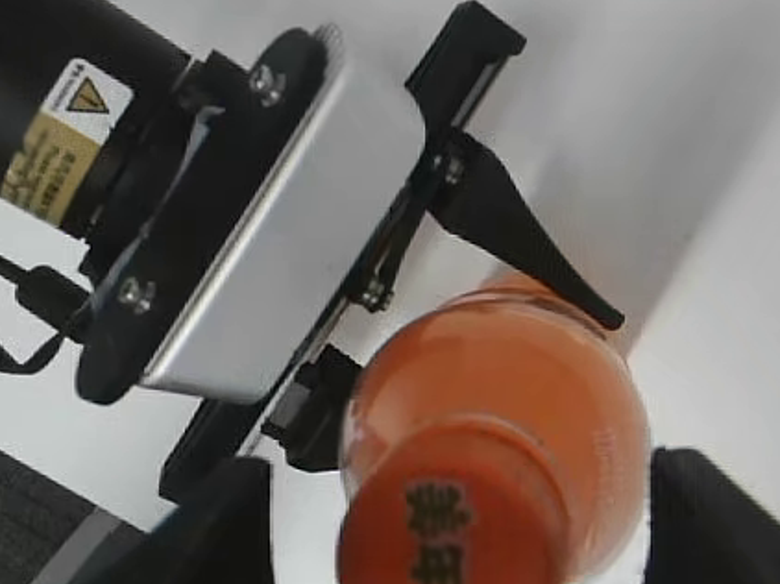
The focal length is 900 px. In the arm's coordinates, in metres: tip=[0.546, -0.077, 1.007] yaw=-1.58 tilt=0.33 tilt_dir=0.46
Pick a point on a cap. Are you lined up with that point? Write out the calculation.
Cap: at (451, 560)
Spot straight below the gripper: (461, 524)
Error right in the picture ≈ 0.000 m
Error up in the picture ≈ -0.001 m
Picture right, in the arm's axes = (cos(yaw), sin(yaw)) = (cos(-1.58), sin(-1.58)) = (-0.009, -1.000)
Picture up, in the arm's axes = (-sin(yaw), cos(yaw)) = (1.000, -0.009)
Move = error right * picture right + error up * picture up = 0.000 * (-0.009, -1.000) + (-0.001) * (1.000, -0.009) = (-0.001, 0.000) m
New position = tip + move = (0.546, -0.077) + (-0.001, 0.000) = (0.545, -0.077) m
Distance to move = sqrt((-0.001)^2 + 0.000^2) = 0.001 m
Lined up (within 0.02 m)? 0.001 < 0.02, so yes
